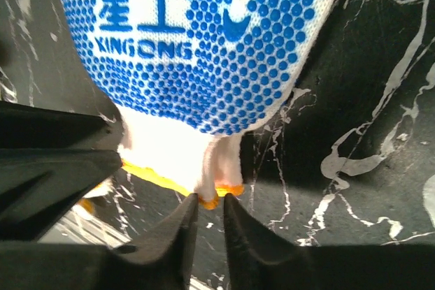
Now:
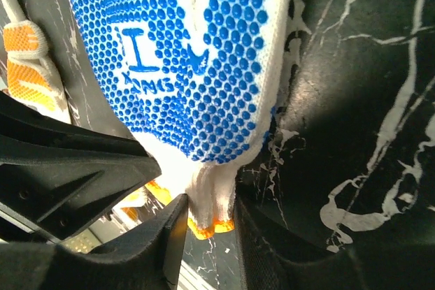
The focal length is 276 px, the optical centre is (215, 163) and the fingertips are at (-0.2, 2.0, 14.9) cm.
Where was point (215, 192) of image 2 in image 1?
[218, 163]
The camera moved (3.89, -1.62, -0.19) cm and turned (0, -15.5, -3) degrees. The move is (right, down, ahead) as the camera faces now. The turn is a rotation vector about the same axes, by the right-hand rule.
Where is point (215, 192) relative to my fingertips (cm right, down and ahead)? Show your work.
Same point in image 1: (218, 163)
Lens distortion: small
Without the rotation = (218, 163) rotated by (0, 15.5, 3) degrees = (295, 165)
Shift in x = 295 - 215 = 80 px
Pixels from centre = 295 - 215 = 80 px
Depth = (focal length * move right - pixels from centre * move ahead) / shift = (276 * 3.89 - 80 * (-0.19)) / 80 = (1073.64 - (-15.2)) / 80 = 1088.84 / 80 = 13.6 cm
Right of the camera = (x - centre x) * depth / focal length = (215 - 215) * 13.6 / 276 = 0.0 cm
Down from the camera = (y - centre y) * depth / focal length = (192 - 163) * 13.6 / 276 = 1.4 cm
From the fingertips = (right, down, depth) - fingertips = (0.0, 1.4, 13.6) - (-0.2, 2.0, 14.9) = (0.2, -0.6, -1.3) cm
Between the fingers? maybe
